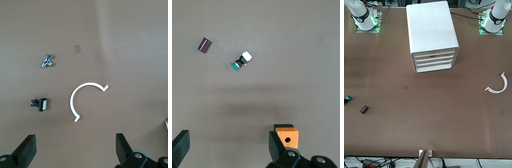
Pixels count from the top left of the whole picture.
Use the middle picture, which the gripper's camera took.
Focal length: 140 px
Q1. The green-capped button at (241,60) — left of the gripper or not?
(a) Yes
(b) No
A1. (b)

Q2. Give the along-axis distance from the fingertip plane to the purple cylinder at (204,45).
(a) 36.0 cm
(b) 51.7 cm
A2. (a)

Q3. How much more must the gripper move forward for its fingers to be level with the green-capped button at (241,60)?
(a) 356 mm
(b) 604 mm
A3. (a)

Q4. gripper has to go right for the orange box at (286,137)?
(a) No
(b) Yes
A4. (b)

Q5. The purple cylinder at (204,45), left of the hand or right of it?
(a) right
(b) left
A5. (b)

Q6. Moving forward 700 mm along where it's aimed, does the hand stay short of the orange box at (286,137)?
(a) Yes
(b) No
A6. (b)

